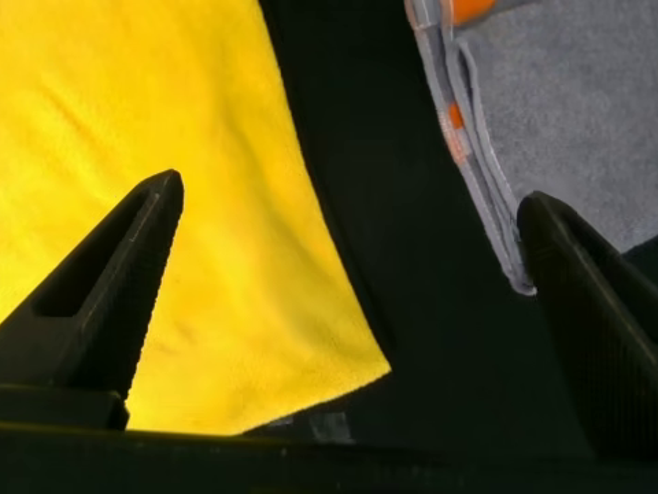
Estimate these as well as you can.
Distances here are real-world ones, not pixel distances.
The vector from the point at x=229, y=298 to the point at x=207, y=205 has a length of 50 millimeters.
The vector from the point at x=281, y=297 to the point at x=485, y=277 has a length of 119 millimeters.
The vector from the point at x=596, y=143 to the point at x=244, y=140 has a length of 203 millimeters.
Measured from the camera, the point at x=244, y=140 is 227 millimeters away.
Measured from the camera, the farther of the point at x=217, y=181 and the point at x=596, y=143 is the point at x=596, y=143.
